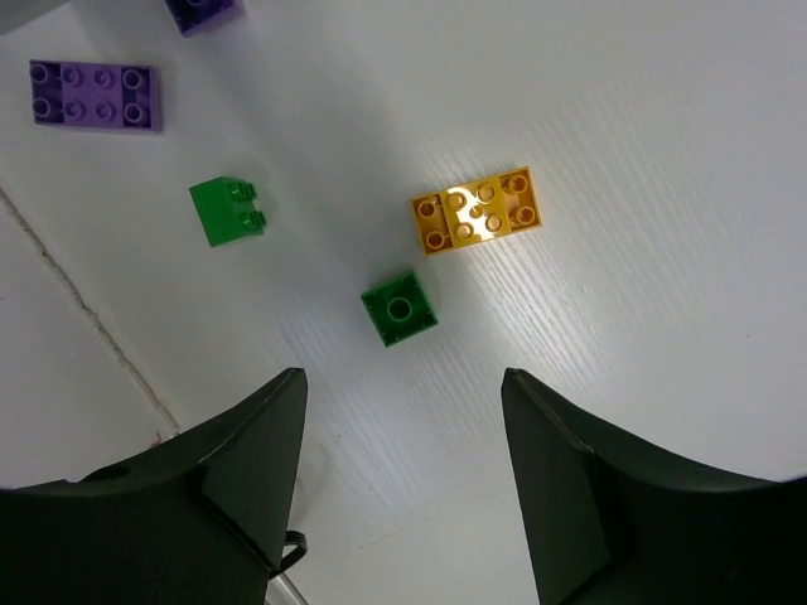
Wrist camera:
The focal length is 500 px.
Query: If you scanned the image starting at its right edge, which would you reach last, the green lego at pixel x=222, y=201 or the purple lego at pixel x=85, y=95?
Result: the purple lego
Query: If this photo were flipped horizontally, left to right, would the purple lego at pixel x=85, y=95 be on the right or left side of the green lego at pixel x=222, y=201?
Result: right
